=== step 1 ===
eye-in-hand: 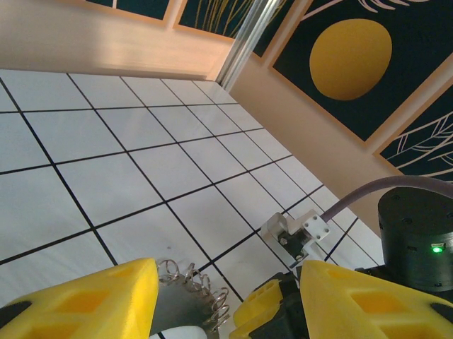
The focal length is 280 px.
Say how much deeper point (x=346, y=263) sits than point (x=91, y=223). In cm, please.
16.8
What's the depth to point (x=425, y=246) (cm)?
18.8
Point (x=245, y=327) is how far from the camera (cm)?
25.1
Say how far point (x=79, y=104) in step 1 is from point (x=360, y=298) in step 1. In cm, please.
46.7
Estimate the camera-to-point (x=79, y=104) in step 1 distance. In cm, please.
43.3
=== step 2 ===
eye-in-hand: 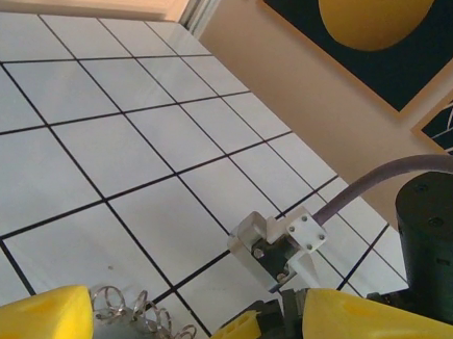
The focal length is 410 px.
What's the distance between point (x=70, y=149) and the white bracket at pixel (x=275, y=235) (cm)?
23.8
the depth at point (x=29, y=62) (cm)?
44.3
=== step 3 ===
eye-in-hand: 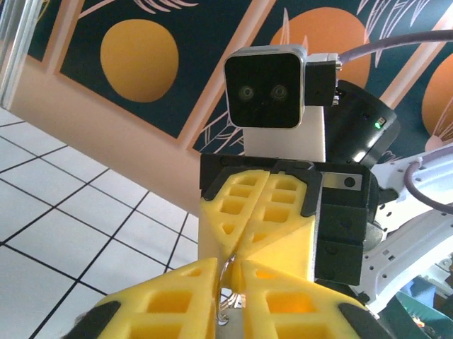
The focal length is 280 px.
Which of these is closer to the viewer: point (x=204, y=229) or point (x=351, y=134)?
point (x=204, y=229)
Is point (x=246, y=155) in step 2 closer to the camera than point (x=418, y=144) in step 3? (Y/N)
Y
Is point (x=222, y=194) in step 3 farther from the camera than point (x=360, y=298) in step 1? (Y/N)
Y
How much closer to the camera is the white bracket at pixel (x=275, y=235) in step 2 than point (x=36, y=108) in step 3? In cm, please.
42.9
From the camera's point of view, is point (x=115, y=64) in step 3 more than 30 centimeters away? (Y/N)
Y
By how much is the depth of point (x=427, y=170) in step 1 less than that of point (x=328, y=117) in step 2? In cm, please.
14.6
